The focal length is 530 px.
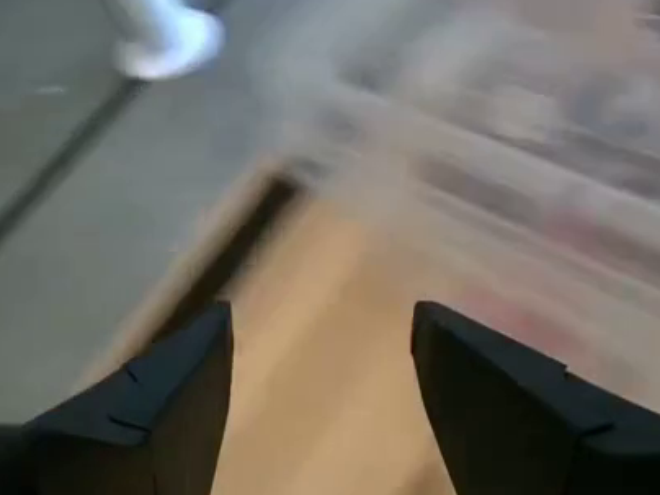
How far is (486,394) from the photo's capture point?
7.8cm

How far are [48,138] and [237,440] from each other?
4.978ft

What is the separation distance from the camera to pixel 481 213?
30.5 centimetres

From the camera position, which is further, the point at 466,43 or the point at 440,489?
the point at 466,43

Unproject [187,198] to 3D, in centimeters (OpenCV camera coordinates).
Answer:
(-35.8, -12.2, 128.7)

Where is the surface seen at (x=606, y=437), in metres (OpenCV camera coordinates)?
(0.029, 0.020, 0.059)

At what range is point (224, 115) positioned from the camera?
1.39 m

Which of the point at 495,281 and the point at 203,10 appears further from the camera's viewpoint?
the point at 203,10

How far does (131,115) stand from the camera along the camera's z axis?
1.46 meters

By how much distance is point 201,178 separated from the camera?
1.31m

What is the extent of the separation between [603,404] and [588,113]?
0.981ft

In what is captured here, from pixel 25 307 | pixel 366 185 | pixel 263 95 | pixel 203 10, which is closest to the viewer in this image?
pixel 366 185

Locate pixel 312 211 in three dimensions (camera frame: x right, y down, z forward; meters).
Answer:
(-0.011, -0.022, 0.322)

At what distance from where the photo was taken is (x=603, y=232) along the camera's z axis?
290 millimetres

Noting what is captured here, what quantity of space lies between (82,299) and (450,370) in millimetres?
1285

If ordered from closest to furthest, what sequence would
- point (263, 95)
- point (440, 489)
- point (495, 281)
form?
point (440, 489), point (495, 281), point (263, 95)

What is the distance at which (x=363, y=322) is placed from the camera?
28.5 centimetres

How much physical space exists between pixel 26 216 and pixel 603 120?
1432mm

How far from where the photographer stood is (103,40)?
164.7 cm

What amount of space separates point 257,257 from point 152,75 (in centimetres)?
139.8

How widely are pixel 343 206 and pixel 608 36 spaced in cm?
19.8

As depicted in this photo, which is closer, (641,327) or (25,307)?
(641,327)

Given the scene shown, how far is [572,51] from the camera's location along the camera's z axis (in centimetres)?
34.9
